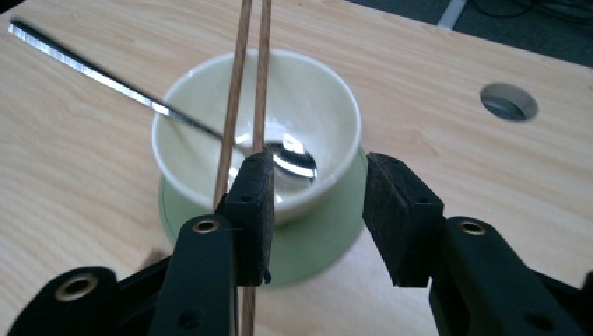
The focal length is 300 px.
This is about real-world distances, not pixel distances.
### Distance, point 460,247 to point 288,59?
About 17.5cm.

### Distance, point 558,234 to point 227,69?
About 25.7cm.

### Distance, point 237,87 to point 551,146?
About 25.9cm.

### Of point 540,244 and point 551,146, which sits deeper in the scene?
Point 551,146.

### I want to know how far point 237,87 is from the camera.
About 18.6cm.

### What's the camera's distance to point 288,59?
About 20.8cm.

